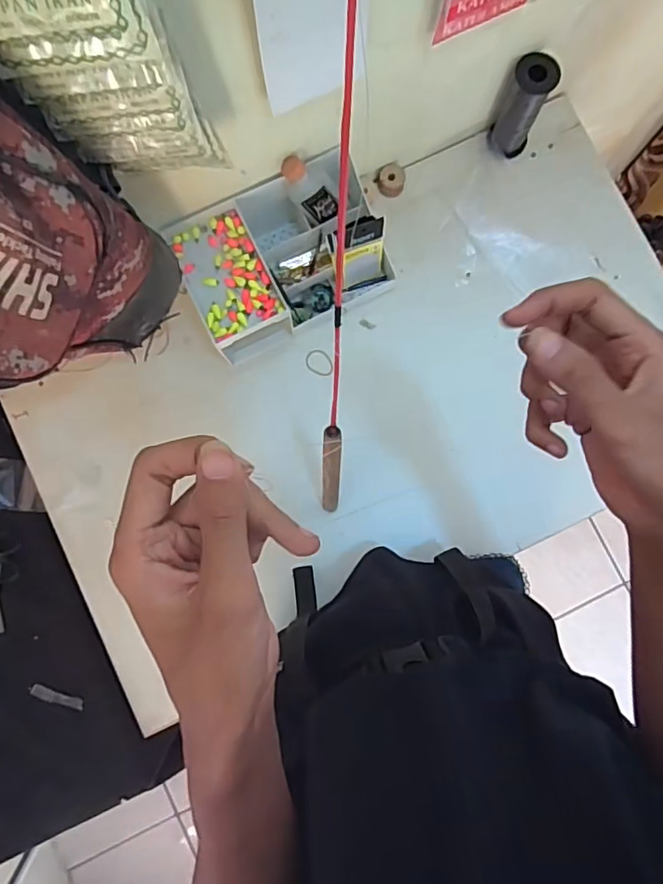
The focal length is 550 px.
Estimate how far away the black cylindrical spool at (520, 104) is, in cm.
66.3
